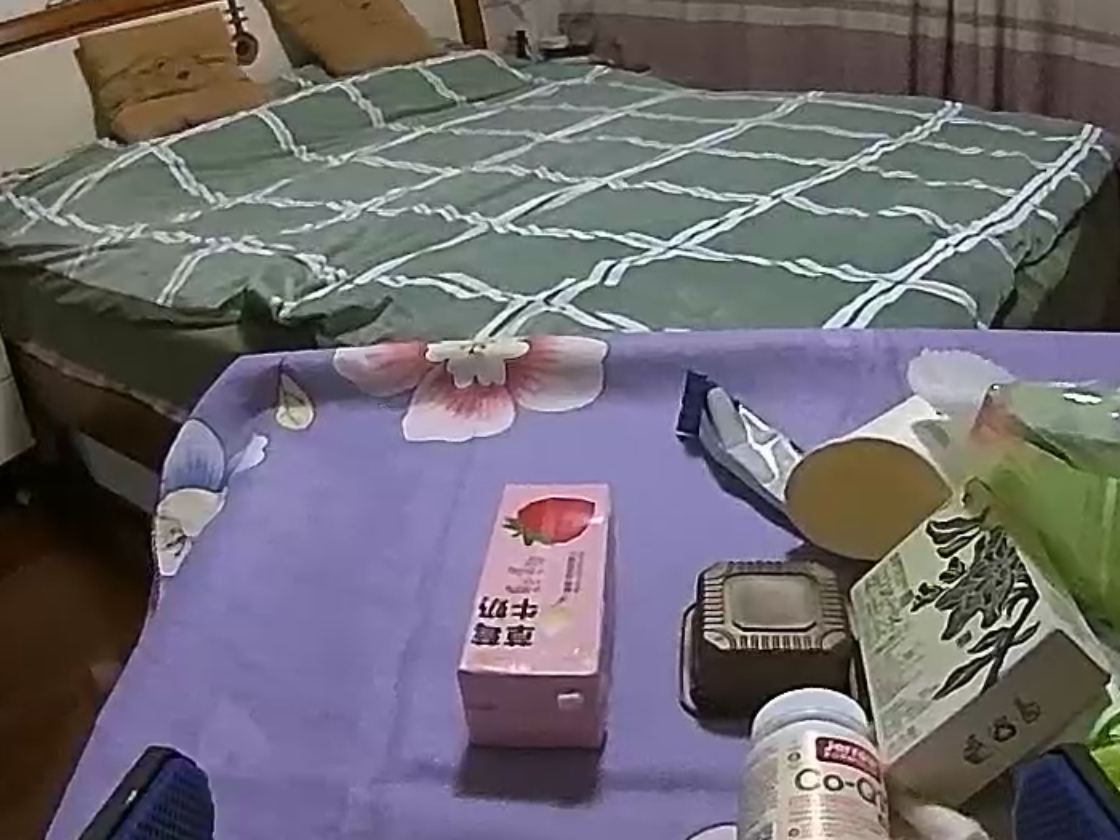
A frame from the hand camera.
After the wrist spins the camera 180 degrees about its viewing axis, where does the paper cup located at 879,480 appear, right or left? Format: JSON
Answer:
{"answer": "left"}
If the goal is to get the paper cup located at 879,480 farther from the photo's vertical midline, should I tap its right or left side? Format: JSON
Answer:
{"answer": "left"}
